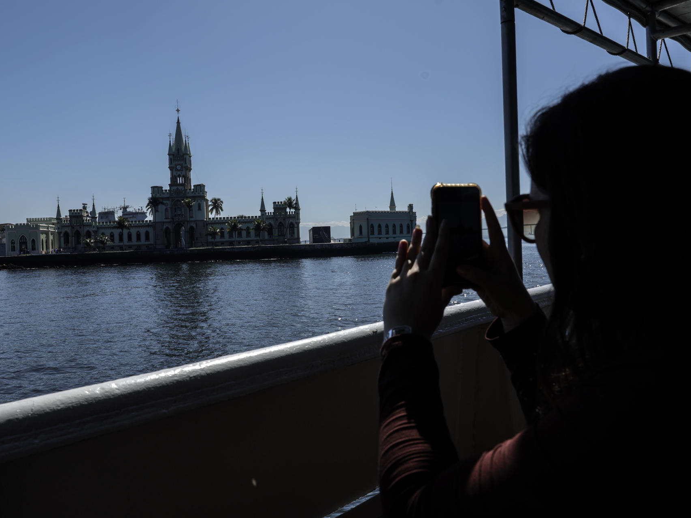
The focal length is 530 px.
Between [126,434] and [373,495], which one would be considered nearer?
[126,434]

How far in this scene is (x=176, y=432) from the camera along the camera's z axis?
109 centimetres

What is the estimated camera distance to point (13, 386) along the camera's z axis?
14.9 meters

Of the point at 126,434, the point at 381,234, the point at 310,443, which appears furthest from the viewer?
the point at 381,234

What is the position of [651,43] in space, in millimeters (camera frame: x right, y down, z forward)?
(2528, -1779, 4458)

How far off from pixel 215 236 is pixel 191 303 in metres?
43.4

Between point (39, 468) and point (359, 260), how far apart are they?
62.8 metres

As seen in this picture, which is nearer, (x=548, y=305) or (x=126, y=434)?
(x=126, y=434)

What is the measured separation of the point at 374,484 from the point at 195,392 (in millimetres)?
677

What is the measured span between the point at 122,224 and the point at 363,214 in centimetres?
3286

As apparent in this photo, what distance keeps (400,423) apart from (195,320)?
24.8m

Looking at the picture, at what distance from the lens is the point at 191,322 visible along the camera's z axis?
77.9 ft

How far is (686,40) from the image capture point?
5361 millimetres

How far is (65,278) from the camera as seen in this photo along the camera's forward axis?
45.1m

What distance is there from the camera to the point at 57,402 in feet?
2.97

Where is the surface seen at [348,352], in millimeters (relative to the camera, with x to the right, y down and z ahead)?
(7, 244, 1385)

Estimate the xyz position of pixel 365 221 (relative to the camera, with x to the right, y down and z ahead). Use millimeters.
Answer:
(2847, -5444, 76232)

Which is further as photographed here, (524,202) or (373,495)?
(373,495)

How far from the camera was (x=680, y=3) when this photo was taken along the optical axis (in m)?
4.20

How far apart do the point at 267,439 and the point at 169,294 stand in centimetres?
3389

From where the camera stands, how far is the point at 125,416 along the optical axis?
98cm

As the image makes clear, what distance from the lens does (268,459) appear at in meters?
1.25

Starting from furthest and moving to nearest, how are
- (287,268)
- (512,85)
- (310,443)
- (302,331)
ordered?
(287,268), (302,331), (512,85), (310,443)
